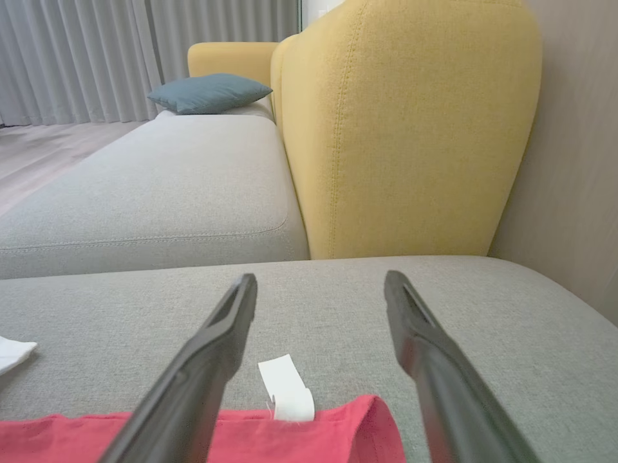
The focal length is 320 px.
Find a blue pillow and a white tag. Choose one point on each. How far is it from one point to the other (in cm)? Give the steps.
Blue pillow: pixel (206, 92), depth ≈ 142.9 cm
White tag: pixel (286, 386), depth ≈ 22.0 cm
Gap across the image ≈ 96.7 cm
Depth gap = 142.9 - 22.0 = 120.9 cm
Total distance = sqrt(gap across the image^2 + depth gap^2) = sqrt(96.7^2 + 120.9^2) = 154.8 cm
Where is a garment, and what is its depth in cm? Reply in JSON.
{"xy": [31, 436], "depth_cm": 17.9}
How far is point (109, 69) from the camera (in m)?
2.976
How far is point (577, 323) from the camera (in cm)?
30.6
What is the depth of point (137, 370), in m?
0.229
